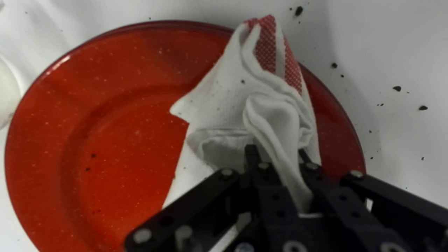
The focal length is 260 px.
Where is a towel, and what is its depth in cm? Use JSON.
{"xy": [246, 107], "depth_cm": 14.1}
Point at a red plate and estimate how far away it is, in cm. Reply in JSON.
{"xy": [97, 135], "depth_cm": 19.4}
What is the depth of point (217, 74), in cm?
14.7
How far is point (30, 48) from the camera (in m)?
0.18
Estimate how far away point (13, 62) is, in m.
0.18
